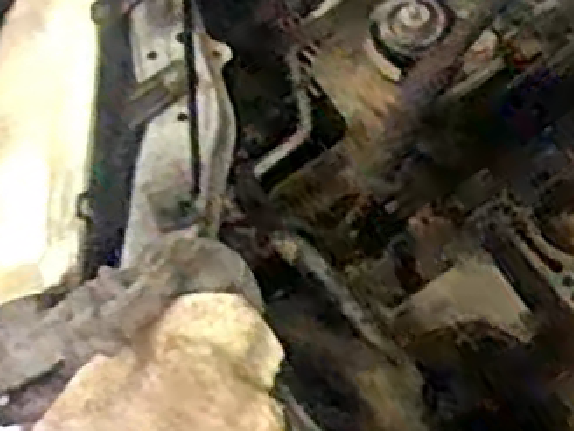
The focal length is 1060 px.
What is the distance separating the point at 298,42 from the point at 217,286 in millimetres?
414

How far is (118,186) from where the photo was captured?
895 millimetres

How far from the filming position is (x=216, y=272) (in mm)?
790

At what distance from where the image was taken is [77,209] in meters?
0.887

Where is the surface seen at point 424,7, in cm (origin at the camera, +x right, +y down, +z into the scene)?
(13.7, -20.7, 105.0)

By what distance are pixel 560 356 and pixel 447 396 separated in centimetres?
12.3

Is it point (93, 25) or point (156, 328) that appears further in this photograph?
point (93, 25)

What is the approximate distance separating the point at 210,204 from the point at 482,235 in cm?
30.1

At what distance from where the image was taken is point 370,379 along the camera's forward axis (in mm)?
838

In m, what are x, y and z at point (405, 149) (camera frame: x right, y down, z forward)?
(0.126, -0.070, 1.122)

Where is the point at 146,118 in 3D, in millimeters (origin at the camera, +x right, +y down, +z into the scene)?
(-118, -82, 896)

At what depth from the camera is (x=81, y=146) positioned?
2.926 feet

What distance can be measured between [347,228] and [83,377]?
0.400m

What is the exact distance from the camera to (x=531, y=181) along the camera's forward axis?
1.105 m

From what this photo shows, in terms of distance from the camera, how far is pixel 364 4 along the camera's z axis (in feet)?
3.666

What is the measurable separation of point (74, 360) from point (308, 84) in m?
0.441

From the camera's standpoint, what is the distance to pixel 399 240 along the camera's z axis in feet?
3.496

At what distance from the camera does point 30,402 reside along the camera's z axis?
32.84 inches

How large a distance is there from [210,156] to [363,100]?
0.270 m
